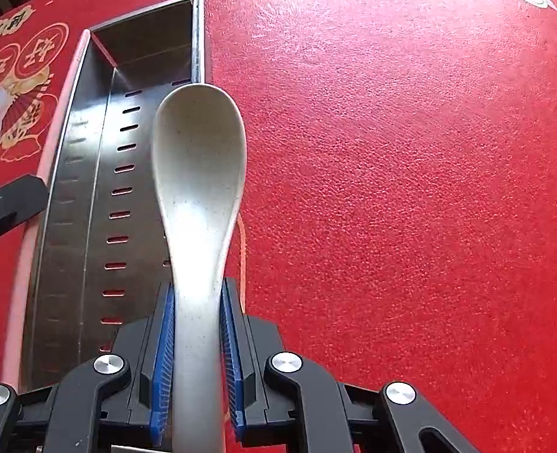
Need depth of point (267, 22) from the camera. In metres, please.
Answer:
0.246 metres
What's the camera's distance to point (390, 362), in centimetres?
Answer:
16.1 centimetres
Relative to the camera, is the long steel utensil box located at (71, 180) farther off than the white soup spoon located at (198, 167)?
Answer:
yes
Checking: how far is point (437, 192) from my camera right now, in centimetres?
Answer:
18.5 centimetres
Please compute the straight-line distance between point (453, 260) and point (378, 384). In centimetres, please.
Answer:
7.1 centimetres
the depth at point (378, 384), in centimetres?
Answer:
15.8 centimetres
